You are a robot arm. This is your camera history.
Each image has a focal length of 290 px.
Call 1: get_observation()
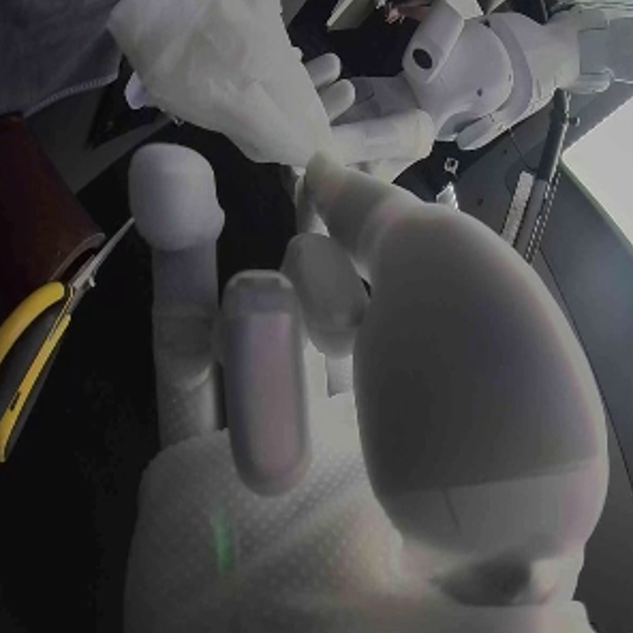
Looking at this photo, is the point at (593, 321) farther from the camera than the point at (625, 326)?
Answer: Yes.
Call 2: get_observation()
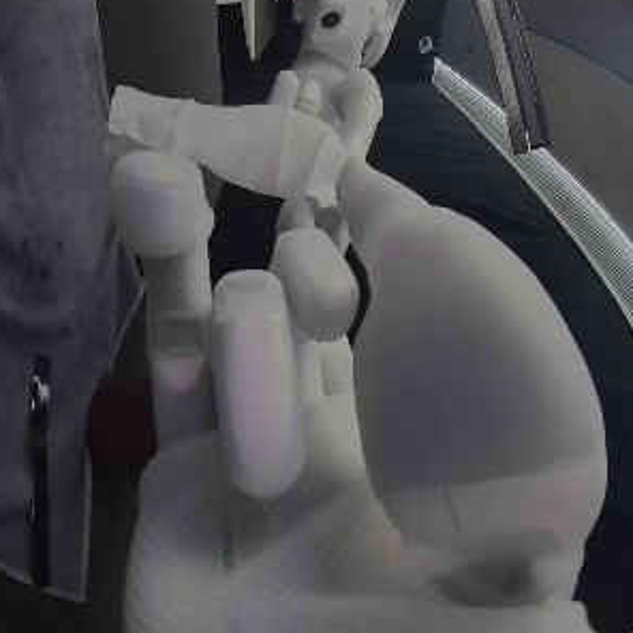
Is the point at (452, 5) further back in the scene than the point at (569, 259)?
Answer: Yes.
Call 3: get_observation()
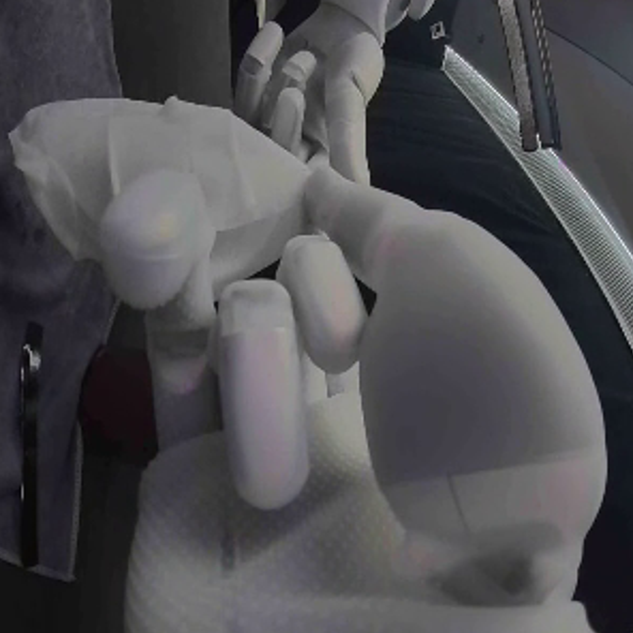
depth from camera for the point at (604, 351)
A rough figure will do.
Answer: 97cm.
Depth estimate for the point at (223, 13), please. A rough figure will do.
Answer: 44cm.
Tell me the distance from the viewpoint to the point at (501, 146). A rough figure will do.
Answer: 166cm.
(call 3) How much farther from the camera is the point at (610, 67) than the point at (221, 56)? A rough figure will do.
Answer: 22cm.
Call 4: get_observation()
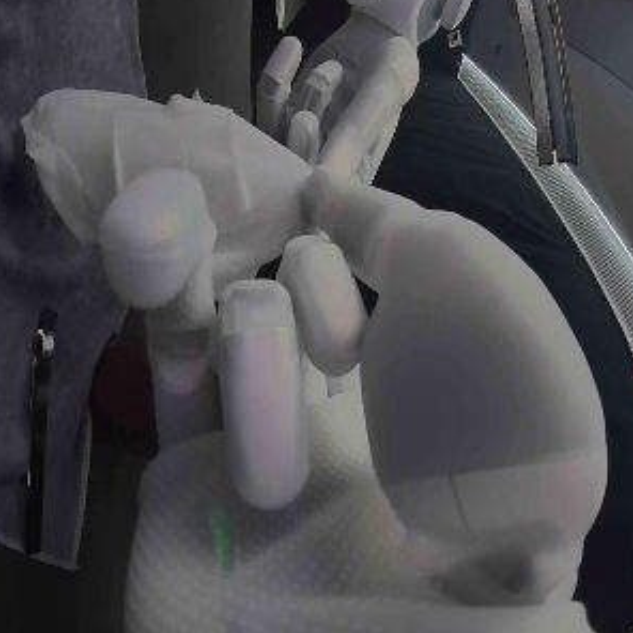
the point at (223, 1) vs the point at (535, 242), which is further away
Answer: The point at (535, 242).
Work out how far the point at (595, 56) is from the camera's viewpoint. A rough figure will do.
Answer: 80cm.
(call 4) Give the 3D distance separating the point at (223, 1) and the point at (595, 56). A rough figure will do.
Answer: 191cm.
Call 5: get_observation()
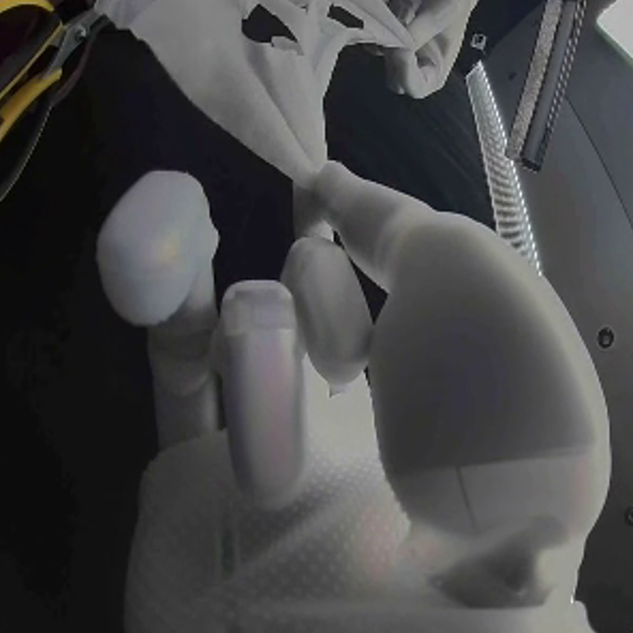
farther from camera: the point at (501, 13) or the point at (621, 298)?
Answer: The point at (501, 13).
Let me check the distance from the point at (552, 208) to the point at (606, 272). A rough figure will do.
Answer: 51cm.
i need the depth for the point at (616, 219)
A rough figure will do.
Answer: 87cm.
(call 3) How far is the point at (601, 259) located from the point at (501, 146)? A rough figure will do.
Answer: 102cm.
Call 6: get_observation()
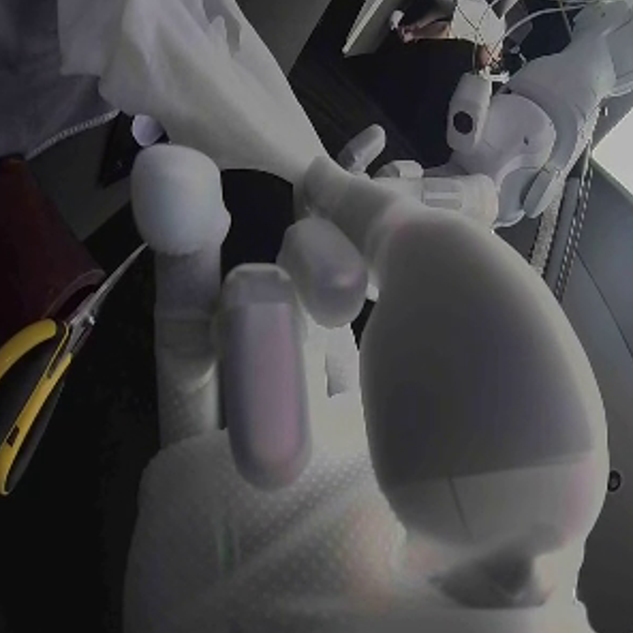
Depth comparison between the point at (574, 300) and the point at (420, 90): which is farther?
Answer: The point at (420, 90).
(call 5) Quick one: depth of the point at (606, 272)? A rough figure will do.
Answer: 91cm.
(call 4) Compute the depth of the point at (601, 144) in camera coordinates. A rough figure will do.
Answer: 93cm.
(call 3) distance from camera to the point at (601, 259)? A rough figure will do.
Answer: 107cm.
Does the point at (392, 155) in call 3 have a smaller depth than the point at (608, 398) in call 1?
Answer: No.
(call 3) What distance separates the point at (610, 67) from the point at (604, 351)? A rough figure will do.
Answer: 123cm.
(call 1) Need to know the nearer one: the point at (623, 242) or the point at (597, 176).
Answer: The point at (623, 242).
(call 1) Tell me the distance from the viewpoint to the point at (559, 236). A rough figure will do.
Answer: 142cm.
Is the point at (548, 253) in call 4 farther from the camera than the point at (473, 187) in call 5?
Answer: No.
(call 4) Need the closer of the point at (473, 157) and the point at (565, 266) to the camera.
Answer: The point at (565, 266).
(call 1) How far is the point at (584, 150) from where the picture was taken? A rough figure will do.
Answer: 129cm.
